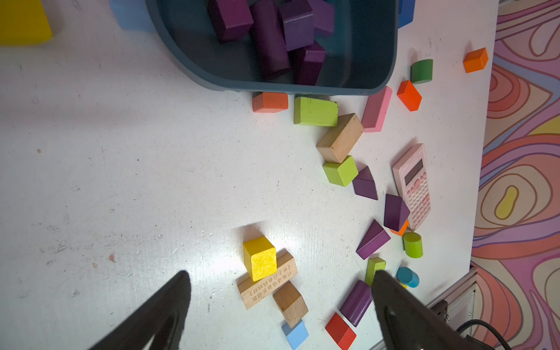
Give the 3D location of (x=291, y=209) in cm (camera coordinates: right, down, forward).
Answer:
(1.4, 4.6, 25.7)

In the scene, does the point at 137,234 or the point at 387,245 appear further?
the point at 387,245

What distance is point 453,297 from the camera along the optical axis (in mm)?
543

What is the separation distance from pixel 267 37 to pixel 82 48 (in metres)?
0.149

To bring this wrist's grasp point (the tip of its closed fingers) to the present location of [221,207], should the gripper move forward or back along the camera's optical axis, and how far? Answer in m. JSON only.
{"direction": "forward", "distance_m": 0.118}

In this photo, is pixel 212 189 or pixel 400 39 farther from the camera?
pixel 400 39

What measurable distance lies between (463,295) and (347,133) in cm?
68.3

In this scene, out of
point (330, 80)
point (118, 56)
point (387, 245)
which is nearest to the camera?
point (118, 56)

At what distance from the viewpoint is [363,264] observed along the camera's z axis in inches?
13.41

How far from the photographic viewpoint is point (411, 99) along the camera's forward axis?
33.3 centimetres

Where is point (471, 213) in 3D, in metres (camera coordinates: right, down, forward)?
(0.527, 0.107, 0.540)

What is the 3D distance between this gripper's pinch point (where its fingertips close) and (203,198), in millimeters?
137

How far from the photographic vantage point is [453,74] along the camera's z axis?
41.1cm

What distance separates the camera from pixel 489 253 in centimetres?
58.4

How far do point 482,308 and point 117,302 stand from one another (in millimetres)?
934

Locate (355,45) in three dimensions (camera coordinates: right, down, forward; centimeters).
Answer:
(9.9, -15.8, 26.1)

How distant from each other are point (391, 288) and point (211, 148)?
18.1 cm

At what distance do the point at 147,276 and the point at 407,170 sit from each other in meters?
0.393

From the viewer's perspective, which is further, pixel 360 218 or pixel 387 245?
pixel 387 245

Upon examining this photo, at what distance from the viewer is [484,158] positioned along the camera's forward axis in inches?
22.52

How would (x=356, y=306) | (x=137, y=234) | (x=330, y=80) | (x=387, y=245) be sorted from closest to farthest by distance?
(x=137, y=234), (x=330, y=80), (x=356, y=306), (x=387, y=245)

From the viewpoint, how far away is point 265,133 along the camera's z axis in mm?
228

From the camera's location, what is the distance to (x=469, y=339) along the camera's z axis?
405 millimetres

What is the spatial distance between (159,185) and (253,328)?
0.204 m

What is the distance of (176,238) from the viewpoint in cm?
19.6

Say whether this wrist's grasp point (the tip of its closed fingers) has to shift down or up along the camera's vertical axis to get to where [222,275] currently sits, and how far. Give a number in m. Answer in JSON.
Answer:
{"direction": "down", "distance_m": 0.060}

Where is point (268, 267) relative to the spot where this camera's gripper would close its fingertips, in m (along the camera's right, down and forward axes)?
(-0.014, 0.048, 0.120)
